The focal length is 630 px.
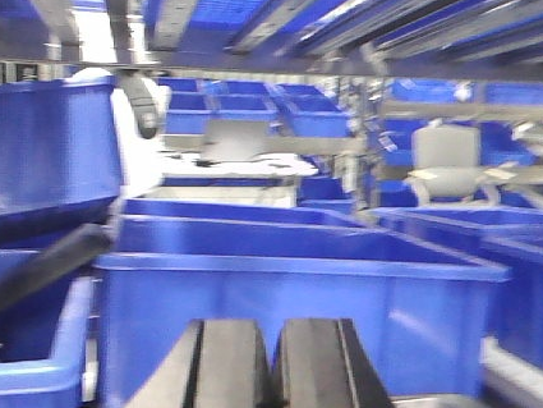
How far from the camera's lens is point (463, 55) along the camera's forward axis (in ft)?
4.380

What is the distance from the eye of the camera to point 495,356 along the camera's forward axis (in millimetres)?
906

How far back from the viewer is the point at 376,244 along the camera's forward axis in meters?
1.029

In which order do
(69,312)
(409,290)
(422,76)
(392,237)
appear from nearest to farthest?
(69,312) < (409,290) < (392,237) < (422,76)

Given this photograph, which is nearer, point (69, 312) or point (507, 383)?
point (69, 312)

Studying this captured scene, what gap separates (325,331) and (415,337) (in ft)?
2.258

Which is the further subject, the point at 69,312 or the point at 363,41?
the point at 363,41

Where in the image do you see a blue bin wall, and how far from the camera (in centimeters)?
[305, 294], 72.7 centimeters

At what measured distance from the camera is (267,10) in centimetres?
89.7

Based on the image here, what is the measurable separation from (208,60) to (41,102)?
48.3 centimetres

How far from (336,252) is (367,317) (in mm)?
295

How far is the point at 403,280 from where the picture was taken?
0.758 m

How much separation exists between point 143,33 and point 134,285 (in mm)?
646

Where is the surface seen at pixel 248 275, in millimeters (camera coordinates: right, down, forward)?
(-26, 79, 705)

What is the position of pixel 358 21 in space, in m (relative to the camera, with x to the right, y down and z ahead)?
(0.131, -0.276, 0.945)

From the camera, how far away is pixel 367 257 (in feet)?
3.424

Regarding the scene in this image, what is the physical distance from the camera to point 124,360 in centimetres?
69.2

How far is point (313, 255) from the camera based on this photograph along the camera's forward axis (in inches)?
41.20
